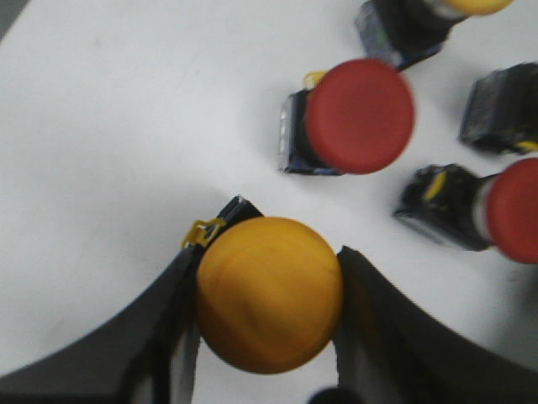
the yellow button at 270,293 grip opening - 38 mm.
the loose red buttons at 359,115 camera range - 140 mm.
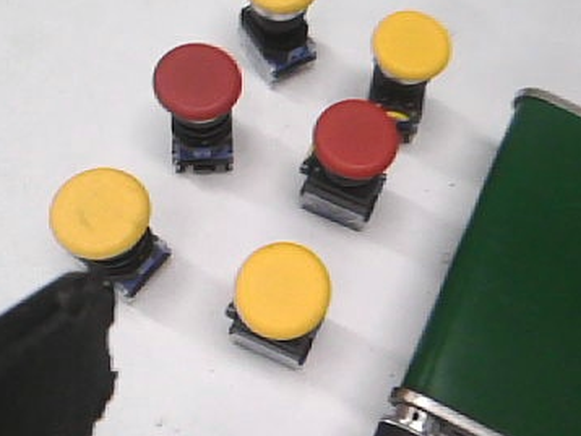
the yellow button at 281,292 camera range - 314 mm.
